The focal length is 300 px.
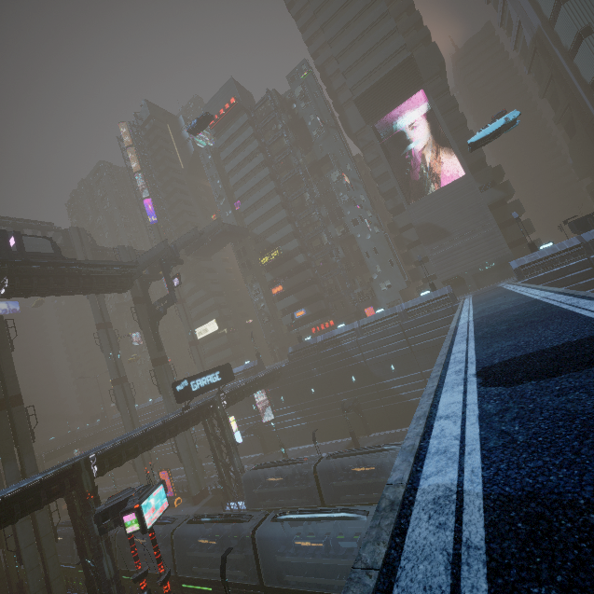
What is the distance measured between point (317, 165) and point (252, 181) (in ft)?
42.0

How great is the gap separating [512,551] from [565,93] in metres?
74.2

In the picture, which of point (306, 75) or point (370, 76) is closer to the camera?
point (370, 76)

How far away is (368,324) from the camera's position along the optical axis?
38403mm

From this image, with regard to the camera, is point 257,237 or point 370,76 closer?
point 370,76

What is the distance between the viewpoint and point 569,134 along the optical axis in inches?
2220

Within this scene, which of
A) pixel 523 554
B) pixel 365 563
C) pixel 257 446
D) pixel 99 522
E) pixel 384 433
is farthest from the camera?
pixel 257 446

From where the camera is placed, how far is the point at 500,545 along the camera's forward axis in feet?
7.83

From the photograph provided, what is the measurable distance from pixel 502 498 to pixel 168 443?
69.3 meters

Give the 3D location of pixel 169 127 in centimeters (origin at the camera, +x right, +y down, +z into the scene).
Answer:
(-3311, -4407, 7724)

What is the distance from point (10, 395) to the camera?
27831 mm

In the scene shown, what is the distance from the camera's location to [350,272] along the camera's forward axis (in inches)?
2103

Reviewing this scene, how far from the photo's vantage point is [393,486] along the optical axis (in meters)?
3.68

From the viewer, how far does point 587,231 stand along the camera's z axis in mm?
27880

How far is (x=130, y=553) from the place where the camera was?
2601 cm

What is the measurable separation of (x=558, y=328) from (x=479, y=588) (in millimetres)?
7962

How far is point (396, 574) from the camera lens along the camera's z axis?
252 cm

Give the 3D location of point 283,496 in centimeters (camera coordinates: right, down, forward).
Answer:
(-117, 1778, 2669)

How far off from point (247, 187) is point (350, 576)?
6125 centimetres

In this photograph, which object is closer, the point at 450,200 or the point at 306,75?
the point at 450,200

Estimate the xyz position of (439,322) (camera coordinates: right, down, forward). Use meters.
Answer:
(16.12, 2.80, 33.70)

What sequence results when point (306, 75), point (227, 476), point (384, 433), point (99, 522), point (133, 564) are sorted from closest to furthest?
1. point (99, 522)
2. point (133, 564)
3. point (227, 476)
4. point (384, 433)
5. point (306, 75)

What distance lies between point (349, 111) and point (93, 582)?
216ft
